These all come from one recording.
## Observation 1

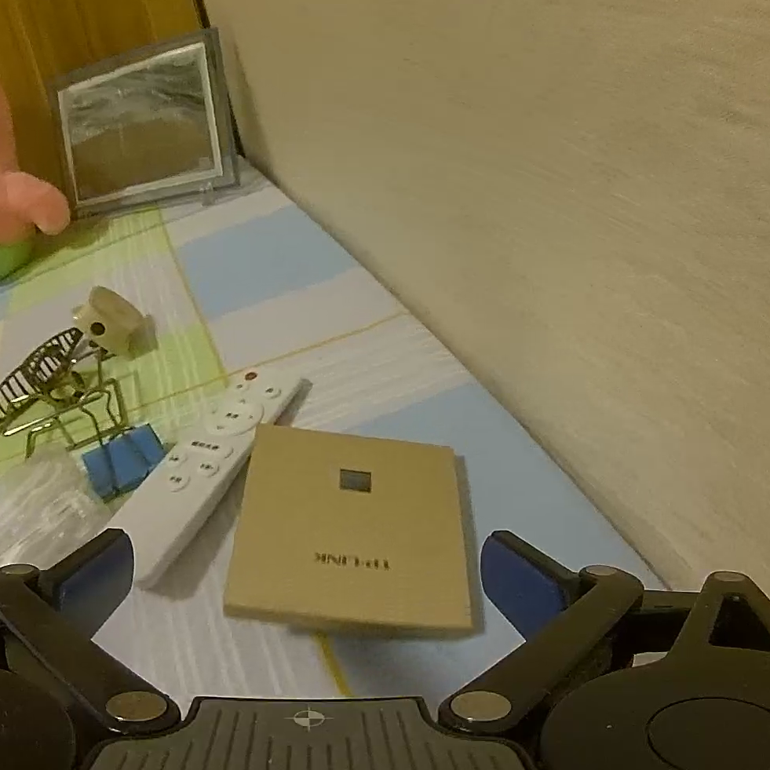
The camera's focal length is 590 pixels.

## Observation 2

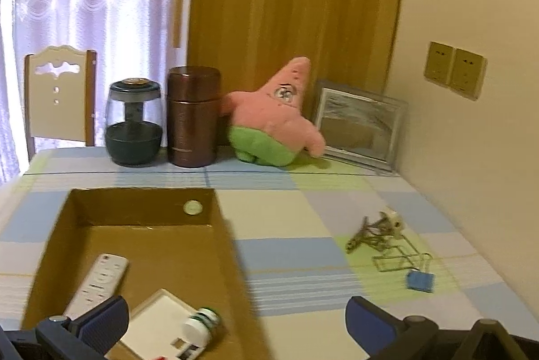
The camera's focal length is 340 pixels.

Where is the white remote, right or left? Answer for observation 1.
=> left
